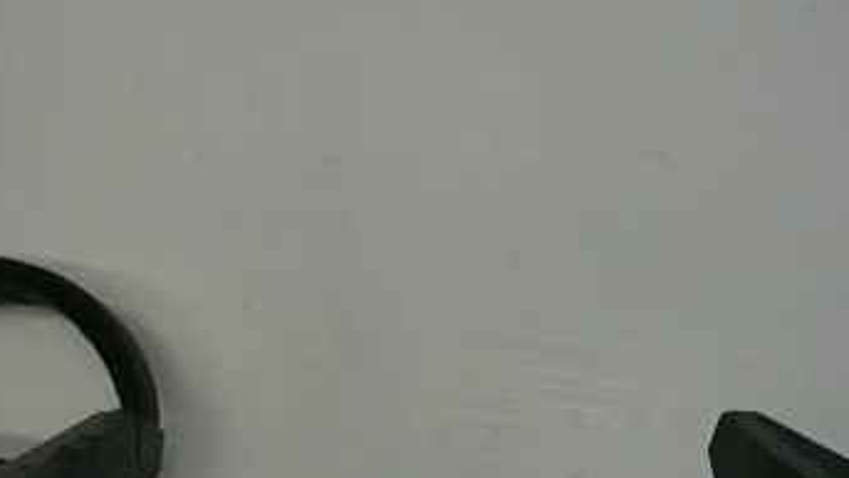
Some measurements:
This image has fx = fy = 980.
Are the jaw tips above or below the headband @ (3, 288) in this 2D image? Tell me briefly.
In the 2D image, the jaw tips are below the headband @ (3, 288).
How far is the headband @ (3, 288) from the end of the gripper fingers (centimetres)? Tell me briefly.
Roughly 34.3cm.
